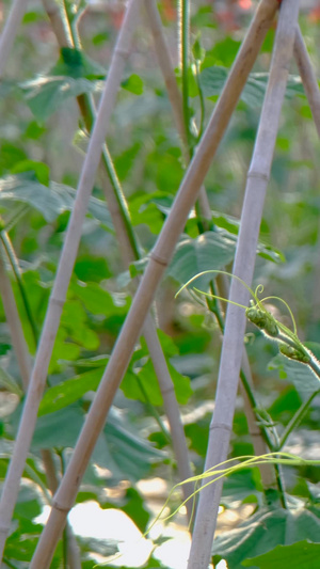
**What's the 3D distance the large green leaf at (68, 83) to the green leaf at (251, 87)? Report lengths in meters.**
0.26m

**Guess the length of the large green leaf at (68, 83). Report lengths in meters.**
0.16m

